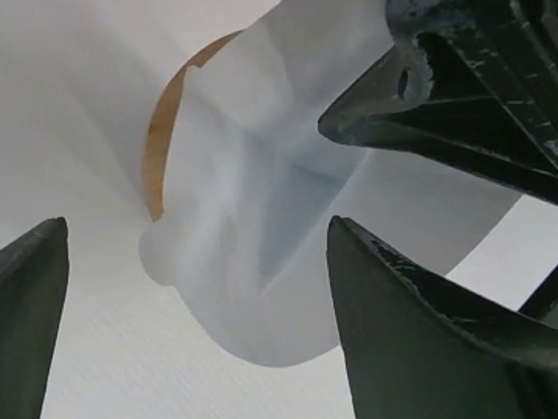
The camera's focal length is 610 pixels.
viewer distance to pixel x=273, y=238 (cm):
21.1
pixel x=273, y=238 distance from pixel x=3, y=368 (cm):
12.1
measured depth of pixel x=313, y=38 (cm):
18.4
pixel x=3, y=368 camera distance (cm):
10.0
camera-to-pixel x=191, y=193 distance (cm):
20.0
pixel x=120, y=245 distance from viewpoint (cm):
37.0
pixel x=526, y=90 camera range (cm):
10.8
